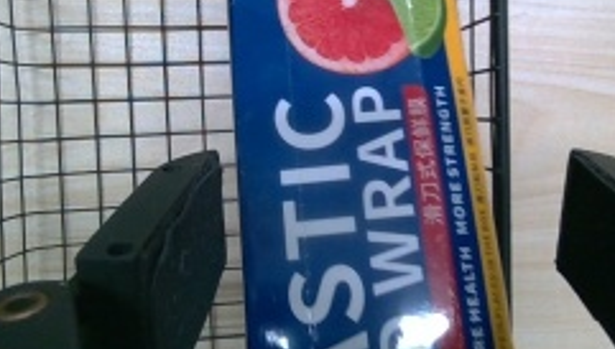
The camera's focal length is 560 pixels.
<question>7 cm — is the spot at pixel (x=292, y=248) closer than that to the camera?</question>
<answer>No.</answer>
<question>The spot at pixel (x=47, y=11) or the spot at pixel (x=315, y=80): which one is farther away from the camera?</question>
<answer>The spot at pixel (x=47, y=11).</answer>
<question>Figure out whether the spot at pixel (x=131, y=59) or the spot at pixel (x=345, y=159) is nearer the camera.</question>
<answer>The spot at pixel (x=345, y=159).</answer>
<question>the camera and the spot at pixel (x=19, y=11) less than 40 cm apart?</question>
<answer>Yes.</answer>
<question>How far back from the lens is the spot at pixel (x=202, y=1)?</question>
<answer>20.2 cm.</answer>
